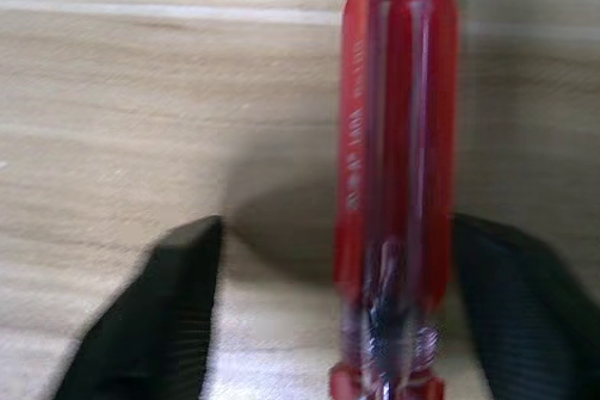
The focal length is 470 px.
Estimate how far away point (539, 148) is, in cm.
10.0
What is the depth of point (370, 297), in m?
0.089
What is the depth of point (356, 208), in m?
0.091
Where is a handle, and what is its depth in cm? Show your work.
Position in the image: (395, 140)
Opposite edges: (337, 221), (450, 225)
Apparent size = √((450 − 337)² + (225 − 221)²) = 113 px
Physical size ≈ 2.2 cm
Distance = focal length × physical size ÷ apparent size = 470 × 2.2 ÷ 113 = 9.2 cm
